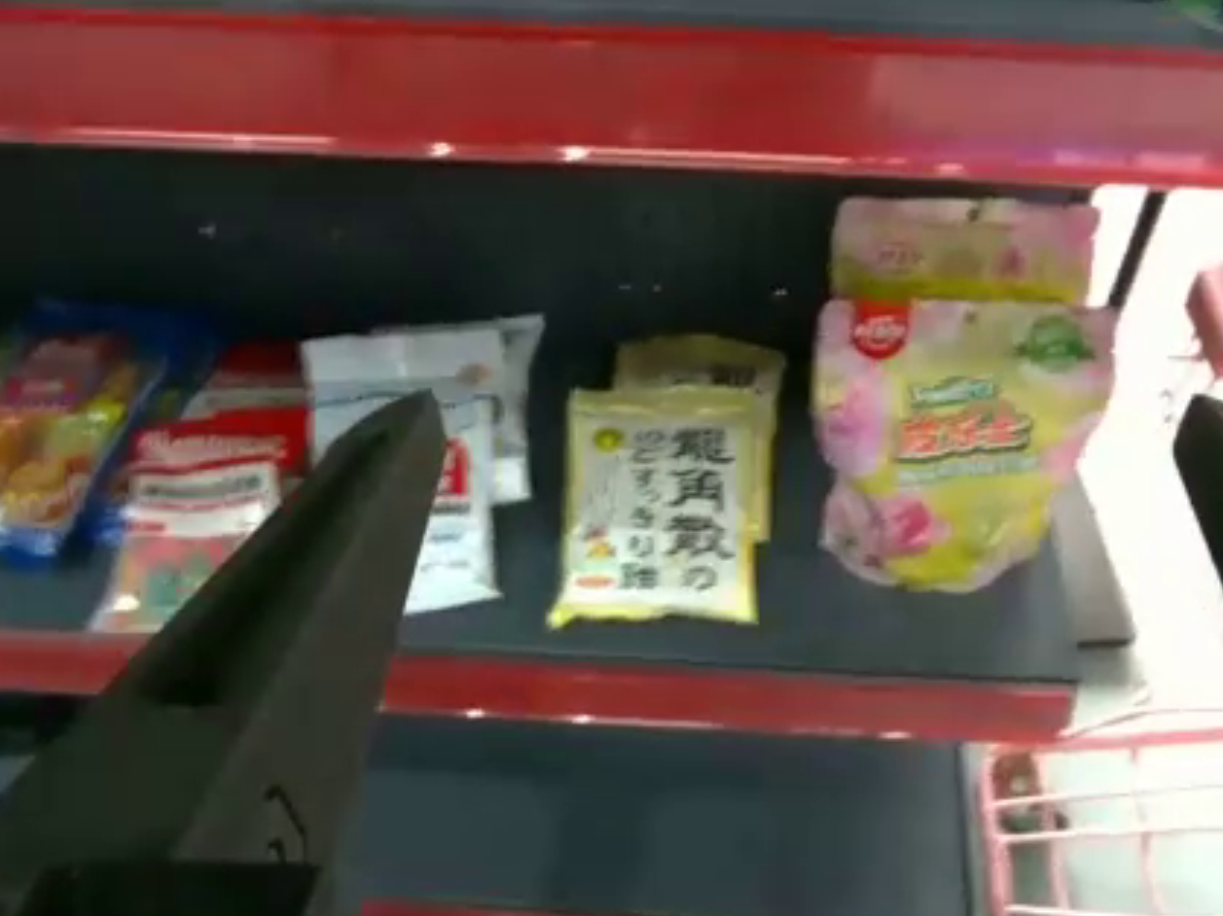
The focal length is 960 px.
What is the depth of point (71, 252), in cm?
75.2
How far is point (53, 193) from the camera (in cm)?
71.7
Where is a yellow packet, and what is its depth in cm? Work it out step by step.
Location: (661, 503)
Edge pixels: (567, 506), (745, 506)
Size in the image = 745 - 567 = 178 px
Real size ≈ 12.1 cm
Distance from the camera = focal length * real size / size in the image = 960 * 12.1 / 178 = 65.3 cm
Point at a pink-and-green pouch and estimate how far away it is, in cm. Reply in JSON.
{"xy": [955, 412], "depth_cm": 55.2}
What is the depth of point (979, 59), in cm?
28.0
